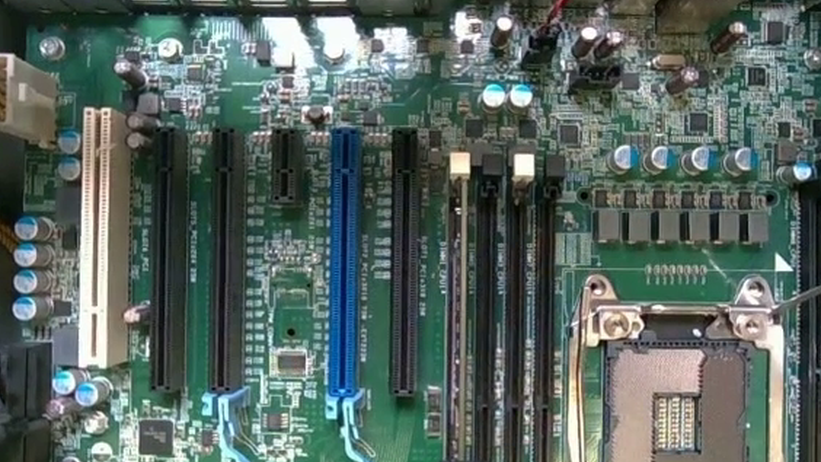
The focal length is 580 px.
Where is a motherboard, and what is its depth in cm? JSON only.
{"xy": [342, 252], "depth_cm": 19.4}
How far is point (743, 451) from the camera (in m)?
0.20
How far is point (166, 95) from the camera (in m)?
0.20
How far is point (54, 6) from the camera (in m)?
0.20
